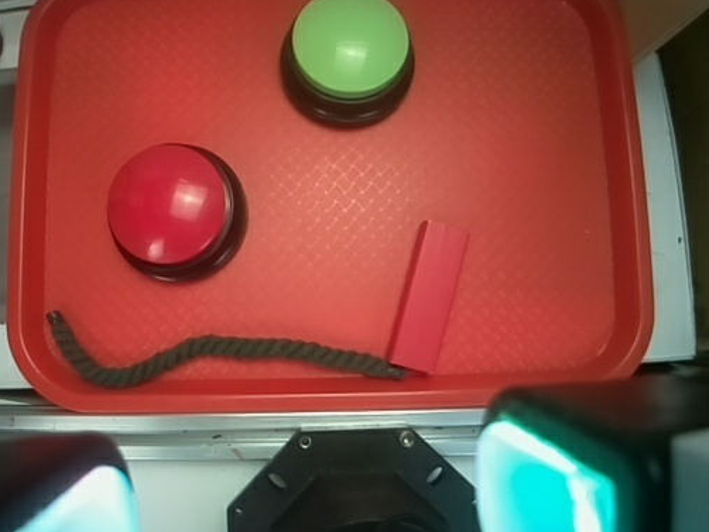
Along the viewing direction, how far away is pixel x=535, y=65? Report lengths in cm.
33.7 centimeters.
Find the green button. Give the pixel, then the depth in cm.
x=349, y=44, 28.8 centimeters
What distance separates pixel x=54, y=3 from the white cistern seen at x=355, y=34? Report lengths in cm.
Not found.
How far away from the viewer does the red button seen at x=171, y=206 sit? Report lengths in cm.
26.2 centimeters.
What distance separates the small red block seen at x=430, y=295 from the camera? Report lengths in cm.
29.7 centimeters.
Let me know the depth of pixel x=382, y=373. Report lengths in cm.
29.2 centimeters.
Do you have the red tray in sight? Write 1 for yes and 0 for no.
1
